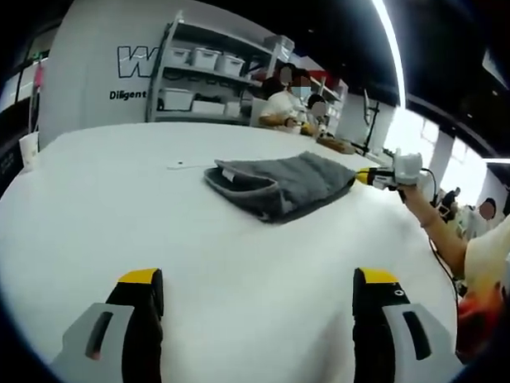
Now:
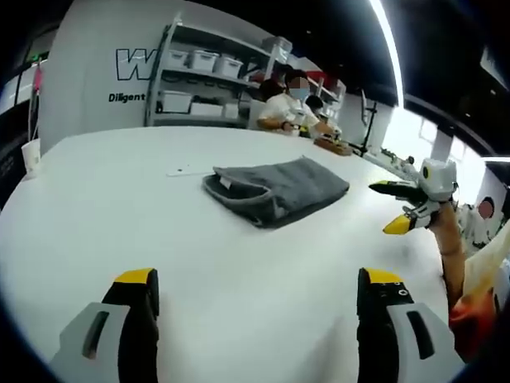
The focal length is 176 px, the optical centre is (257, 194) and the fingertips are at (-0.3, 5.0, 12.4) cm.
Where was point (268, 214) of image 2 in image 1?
[275, 208]
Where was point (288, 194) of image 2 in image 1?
[295, 188]
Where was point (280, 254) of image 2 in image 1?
[288, 250]
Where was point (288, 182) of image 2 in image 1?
[293, 176]
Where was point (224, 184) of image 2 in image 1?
[227, 176]
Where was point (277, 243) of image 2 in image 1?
[283, 238]
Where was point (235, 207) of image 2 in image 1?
[240, 200]
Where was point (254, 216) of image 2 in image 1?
[259, 210]
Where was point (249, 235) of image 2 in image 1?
[254, 230]
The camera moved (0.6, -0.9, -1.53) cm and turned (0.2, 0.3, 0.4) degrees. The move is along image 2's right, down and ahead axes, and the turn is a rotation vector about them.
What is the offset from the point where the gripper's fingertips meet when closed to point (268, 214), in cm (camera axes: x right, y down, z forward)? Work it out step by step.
Match in image 1: (275, 208)
Lens distortion: small
Corrected for the turn = (275, 208) rotated by (-0.2, -0.3, -0.4) degrees = (274, 208)
Shift in x = 274 - 268 = 6 px, too small to triangulate
Depth by eye: about 23.4 cm
Right of the camera = (x - centre x) * depth / focal length = (268 - 257) * 23.4 / 176 = 1.5 cm
Down from the camera = (y - centre y) * depth / focal length = (214 - 194) * 23.4 / 176 = 2.7 cm
From the fingertips = (right, down, depth) - fingertips = (1.5, 2.7, 23.4) - (-0.3, 5.0, 12.4) = (1.8, -2.3, 11.0) cm
Between the fingers? no
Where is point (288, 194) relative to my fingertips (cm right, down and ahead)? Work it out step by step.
Match in image 1: (295, 188)
Lens distortion: small
Corrected for the turn = (295, 188) rotated by (-0.2, -0.3, -0.4) degrees = (294, 188)
Shift in x = 294 - 288 = 6 px, too small to triangulate
Depth by eye: about 27.1 cm
Right of the camera = (x - centre x) * depth / focal length = (288 - 257) * 27.1 / 176 = 4.8 cm
Down from the camera = (y - centre y) * depth / focal length = (194 - 194) * 27.1 / 176 = 0.0 cm
From the fingertips = (right, down, depth) - fingertips = (4.8, 0.0, 27.1) - (-0.3, 5.0, 12.4) = (5.1, -5.0, 14.7) cm
Between the fingers? no
